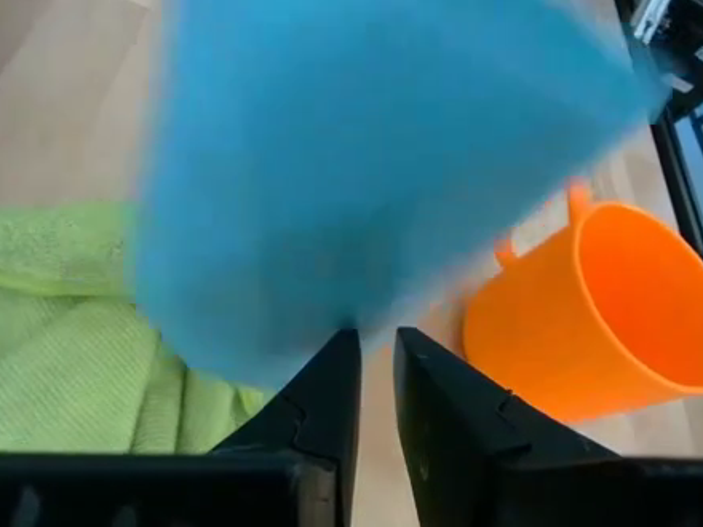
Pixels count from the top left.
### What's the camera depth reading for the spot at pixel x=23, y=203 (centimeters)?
21.2cm.

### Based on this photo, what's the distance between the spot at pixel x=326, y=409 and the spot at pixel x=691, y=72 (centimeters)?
81.5cm.

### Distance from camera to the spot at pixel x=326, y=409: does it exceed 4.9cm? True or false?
True.

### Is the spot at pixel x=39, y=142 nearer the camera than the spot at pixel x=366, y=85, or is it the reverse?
The spot at pixel x=366, y=85.

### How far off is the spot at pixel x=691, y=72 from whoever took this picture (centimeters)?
69.7cm.

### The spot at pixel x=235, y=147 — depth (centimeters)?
8.5cm.

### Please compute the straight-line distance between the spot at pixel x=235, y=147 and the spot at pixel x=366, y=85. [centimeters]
2.4cm.

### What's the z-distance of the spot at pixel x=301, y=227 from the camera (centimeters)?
9.5cm.

